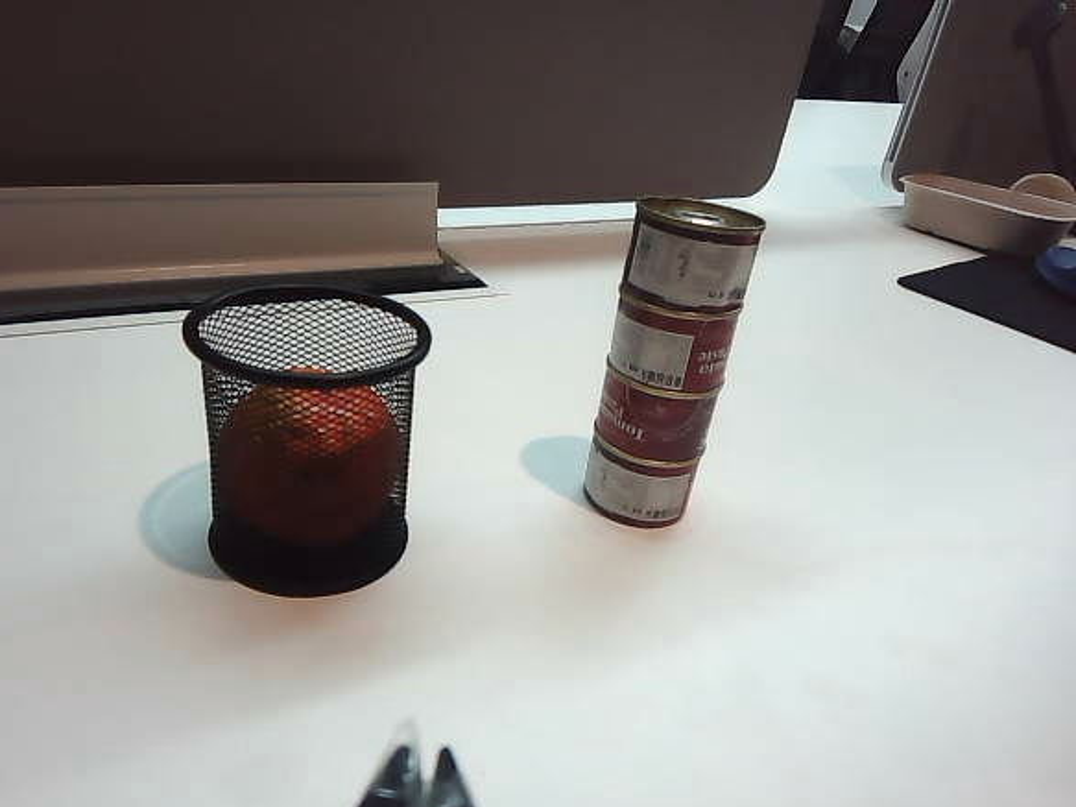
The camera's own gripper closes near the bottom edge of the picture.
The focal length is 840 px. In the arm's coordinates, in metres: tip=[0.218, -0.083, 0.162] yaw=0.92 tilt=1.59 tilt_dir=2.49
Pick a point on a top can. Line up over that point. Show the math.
Top can: at (693, 248)
Going straight down, the gripper lands: below the picture
Gap right in the picture ≈ 0.084 m
Gap up in the picture ≈ 0.265 m
Picture right, in the arm's axes = (cos(yaw), sin(yaw)) = (cos(0.92), sin(0.92)) = (0.606, 0.796)
Picture up, in the arm's axes = (-sin(yaw), cos(yaw)) = (-0.796, 0.606)
Move = gap right × picture right + gap up × picture up = 0.084 × (0.606, 0.796) + 0.265 × (-0.796, 0.606) = (-0.160, 0.227) m
New position = tip + move = (0.218, -0.083) + (-0.160, 0.227) = (0.058, 0.144) m
Length of the move = √((-0.160)² + 0.227²) = 0.278 m
Lined up already (within 0.02 m)? 0.278 ≥ 0.02, so no
